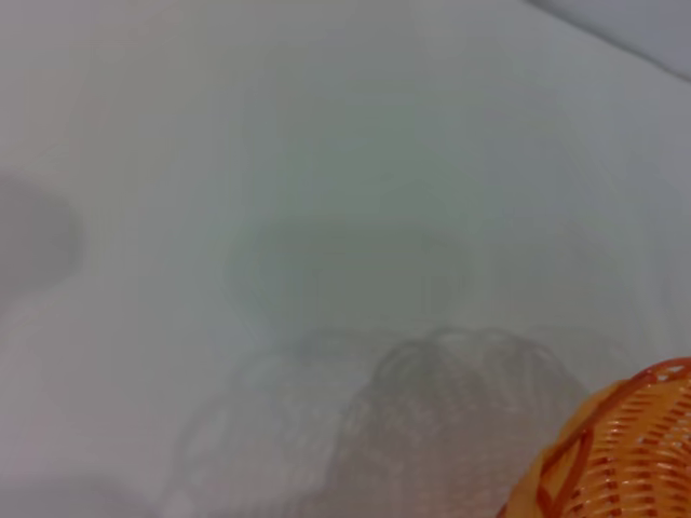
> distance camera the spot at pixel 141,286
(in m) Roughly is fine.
0.20
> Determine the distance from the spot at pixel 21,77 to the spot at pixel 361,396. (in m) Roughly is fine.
0.15
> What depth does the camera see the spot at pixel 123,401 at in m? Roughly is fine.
0.19
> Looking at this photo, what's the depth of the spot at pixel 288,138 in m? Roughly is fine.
0.25
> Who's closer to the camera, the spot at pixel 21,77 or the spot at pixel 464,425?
spot at pixel 21,77
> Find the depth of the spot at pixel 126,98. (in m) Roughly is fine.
0.21
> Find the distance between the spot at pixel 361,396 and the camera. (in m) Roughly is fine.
0.24
